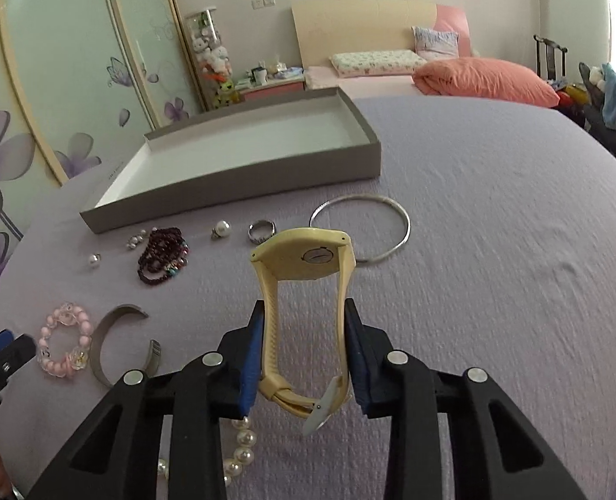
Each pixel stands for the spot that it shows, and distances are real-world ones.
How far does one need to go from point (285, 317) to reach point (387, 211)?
11.2 cm

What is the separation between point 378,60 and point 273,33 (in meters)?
0.86

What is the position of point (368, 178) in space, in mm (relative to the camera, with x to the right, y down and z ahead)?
(54, -63, 230)

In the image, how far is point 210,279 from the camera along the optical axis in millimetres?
182

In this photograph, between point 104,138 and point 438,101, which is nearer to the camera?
point 438,101

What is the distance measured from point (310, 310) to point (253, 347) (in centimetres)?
7.0

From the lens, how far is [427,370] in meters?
0.07

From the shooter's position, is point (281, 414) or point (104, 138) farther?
point (104, 138)

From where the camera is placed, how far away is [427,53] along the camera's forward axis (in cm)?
149.6

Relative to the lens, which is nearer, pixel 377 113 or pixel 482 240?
pixel 482 240

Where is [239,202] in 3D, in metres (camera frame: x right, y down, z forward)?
(-0.061, -0.043, 0.236)

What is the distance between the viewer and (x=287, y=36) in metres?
1.61

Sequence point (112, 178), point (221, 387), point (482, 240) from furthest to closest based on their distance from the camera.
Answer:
1. point (112, 178)
2. point (482, 240)
3. point (221, 387)

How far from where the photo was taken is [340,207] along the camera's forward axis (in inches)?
8.34

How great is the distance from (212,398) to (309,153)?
18.7 cm

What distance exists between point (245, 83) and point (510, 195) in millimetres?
2021

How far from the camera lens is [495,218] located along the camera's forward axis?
0.585 ft

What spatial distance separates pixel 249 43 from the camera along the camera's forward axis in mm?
1628

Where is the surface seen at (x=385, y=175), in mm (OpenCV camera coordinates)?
(70, -67, 232)

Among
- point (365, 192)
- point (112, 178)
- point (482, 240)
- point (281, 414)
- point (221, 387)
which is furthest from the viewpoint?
point (112, 178)

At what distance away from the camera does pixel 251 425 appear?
11.4 cm

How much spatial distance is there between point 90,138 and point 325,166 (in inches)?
45.65

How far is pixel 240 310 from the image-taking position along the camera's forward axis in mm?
162
